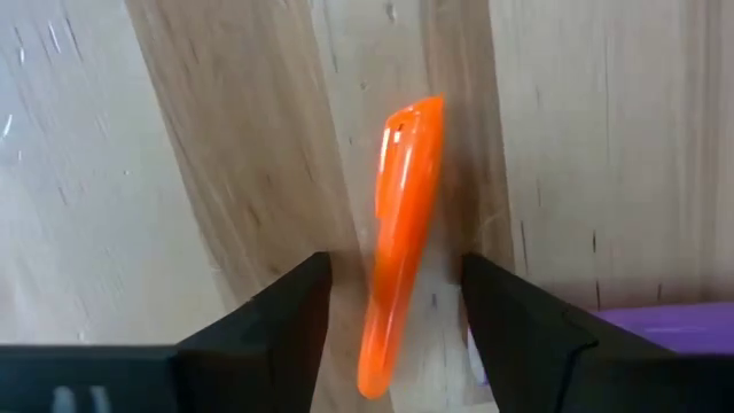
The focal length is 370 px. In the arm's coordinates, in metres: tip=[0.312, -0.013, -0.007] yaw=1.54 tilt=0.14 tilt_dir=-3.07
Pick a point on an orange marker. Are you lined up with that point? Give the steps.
Orange marker: pixel (399, 248)
Going straight down, the gripper lands at: (403, 275)
Offset right in the picture ≈ -0.002 m
Offset up in the picture ≈ 0.014 m
Picture right, in the arm's axes = (cos(yaw), sin(yaw)) = (cos(1.54), sin(1.54)) = (0.031, 1.000)
Picture up, in the arm's axes = (-sin(yaw), cos(yaw)) = (-1.000, 0.031)
Move = offset right × picture right + offset up × picture up = -0.002 × (0.031, 1.000) + 0.014 × (-1.000, 0.031) = (-0.014, -0.002) m
New position = tip + move = (0.312, -0.013) + (-0.014, -0.002) = (0.298, -0.015) m
Length of the move = √((-0.014)² + (-0.002)²) = 0.014 m
Lined up (within 0.02 m)? 0.014 < 0.02, so yes
